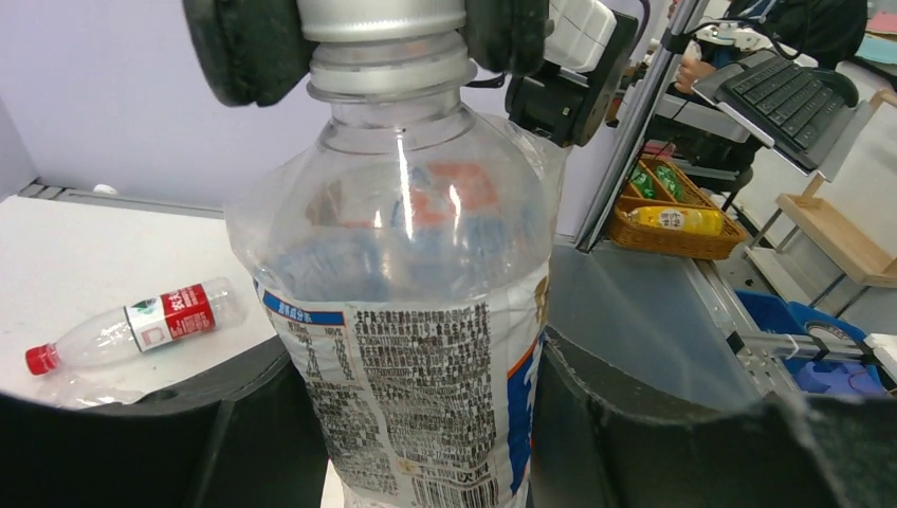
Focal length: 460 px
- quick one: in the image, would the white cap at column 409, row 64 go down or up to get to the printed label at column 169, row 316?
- down
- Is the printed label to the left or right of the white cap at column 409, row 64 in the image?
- left
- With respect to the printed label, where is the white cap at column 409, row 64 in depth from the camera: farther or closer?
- closer
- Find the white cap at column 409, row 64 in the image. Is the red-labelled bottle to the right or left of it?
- left
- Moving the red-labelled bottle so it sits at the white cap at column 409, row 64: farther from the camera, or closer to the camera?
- closer
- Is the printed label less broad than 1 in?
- nope
